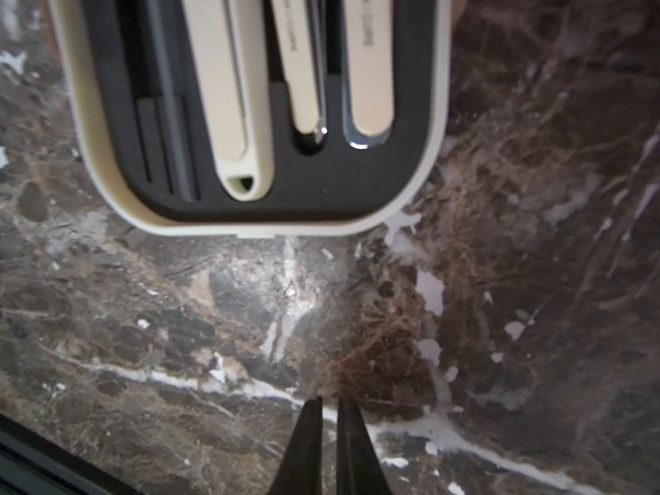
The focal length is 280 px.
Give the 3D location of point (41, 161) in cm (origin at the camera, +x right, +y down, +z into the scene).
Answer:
(-12.0, -3.3, 11.4)

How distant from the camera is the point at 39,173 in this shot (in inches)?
4.56

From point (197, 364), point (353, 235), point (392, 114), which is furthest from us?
point (197, 364)

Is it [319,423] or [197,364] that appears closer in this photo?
[319,423]

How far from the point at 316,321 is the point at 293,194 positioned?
4.6 centimetres

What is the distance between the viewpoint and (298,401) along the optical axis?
0.113m

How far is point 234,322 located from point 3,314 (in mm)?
131

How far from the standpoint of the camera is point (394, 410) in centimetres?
10.5

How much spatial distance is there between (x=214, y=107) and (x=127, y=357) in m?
0.116

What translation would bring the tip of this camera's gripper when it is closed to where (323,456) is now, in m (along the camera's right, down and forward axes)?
(-0.003, 0.030, 0.022)

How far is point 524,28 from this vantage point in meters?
0.074

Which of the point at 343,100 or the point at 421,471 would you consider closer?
the point at 343,100

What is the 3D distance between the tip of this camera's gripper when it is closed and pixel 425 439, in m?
0.041

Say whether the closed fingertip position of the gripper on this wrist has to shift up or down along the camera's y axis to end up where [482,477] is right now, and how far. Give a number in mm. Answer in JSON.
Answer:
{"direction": "down", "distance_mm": 28}

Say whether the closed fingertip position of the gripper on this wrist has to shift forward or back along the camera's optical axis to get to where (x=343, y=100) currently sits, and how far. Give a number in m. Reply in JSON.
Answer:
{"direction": "back", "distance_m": 0.018}

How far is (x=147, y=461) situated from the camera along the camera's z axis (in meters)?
0.140

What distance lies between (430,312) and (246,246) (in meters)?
0.069

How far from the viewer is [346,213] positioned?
0.266 ft

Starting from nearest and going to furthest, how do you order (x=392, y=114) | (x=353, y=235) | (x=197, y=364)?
1. (x=392, y=114)
2. (x=353, y=235)
3. (x=197, y=364)

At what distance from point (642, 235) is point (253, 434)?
153mm

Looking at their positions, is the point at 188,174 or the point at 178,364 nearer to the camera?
the point at 188,174

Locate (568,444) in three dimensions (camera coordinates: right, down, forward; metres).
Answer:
(0.082, 0.063, 0.094)

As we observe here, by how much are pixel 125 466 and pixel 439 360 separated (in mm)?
172

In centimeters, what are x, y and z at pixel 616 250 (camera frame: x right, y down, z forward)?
(8.2, 0.1, 8.0)

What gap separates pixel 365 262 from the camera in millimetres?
96

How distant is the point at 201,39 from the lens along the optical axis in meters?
0.075

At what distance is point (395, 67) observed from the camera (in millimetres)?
71
